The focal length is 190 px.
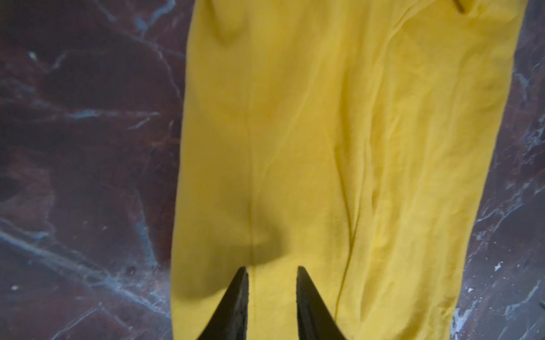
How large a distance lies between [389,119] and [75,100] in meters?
0.151

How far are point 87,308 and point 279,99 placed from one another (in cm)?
12.7

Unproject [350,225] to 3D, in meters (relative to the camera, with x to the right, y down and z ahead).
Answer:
(0.049, 0.032, 0.117)

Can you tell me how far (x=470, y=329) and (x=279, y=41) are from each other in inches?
13.95

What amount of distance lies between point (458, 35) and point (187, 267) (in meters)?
0.207

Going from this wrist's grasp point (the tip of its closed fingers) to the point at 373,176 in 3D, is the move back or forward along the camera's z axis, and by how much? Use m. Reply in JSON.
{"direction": "forward", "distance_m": 0.022}

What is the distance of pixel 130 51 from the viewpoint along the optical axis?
76 mm

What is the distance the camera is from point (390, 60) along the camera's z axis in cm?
10.7

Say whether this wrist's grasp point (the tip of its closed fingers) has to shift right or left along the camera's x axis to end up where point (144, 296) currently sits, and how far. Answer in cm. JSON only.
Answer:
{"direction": "left", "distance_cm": 6.2}

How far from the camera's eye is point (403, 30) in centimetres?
10.8

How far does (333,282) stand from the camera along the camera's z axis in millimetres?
120

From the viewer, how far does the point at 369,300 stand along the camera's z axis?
5.19 inches

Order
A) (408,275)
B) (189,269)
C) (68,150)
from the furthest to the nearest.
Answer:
(408,275) → (189,269) → (68,150)

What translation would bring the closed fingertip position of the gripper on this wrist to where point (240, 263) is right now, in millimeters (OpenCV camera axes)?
(-16, -4, 8)

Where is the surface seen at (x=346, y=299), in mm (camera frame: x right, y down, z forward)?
(50, 80, 125)

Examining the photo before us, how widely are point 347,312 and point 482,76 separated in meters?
0.180

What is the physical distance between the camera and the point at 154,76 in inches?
3.14

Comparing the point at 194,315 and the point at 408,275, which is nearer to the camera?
the point at 194,315

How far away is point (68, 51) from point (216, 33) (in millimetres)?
54

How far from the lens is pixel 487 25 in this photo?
5.02 inches

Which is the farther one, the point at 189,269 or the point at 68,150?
the point at 189,269

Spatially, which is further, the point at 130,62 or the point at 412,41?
the point at 412,41

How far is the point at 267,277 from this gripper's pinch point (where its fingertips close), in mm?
15

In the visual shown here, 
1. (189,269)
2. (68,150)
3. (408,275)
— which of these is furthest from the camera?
(408,275)

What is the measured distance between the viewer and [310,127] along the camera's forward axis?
10.1 cm

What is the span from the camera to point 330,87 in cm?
10.0

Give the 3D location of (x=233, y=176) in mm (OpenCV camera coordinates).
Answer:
(-19, 3, 95)
